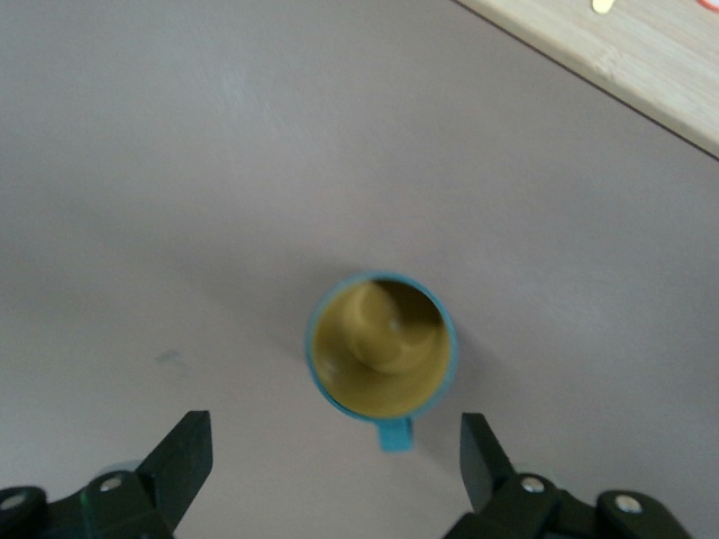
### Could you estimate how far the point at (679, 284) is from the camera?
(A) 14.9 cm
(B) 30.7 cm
(B) 30.7 cm

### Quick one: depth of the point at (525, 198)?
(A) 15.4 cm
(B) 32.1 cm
(B) 32.1 cm

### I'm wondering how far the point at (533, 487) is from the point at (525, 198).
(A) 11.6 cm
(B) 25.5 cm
(B) 25.5 cm

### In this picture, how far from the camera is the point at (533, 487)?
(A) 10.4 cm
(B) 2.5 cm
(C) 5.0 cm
(A) 10.4 cm

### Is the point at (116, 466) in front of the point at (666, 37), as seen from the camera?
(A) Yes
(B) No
(B) No

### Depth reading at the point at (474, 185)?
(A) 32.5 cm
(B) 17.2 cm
(A) 32.5 cm

